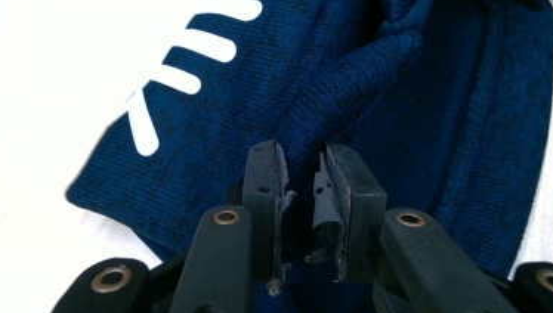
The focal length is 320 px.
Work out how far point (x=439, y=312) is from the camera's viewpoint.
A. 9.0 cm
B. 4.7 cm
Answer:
B
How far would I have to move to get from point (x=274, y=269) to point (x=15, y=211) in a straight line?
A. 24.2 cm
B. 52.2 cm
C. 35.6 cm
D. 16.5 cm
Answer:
D
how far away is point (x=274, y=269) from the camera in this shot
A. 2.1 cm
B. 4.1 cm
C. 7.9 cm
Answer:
C
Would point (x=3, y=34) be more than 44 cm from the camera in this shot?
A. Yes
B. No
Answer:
B
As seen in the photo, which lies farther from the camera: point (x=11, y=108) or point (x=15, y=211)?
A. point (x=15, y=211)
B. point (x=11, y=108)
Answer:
B
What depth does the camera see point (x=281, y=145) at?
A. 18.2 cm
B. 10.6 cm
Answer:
B
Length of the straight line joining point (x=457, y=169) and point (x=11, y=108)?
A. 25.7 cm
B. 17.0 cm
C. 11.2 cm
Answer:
A
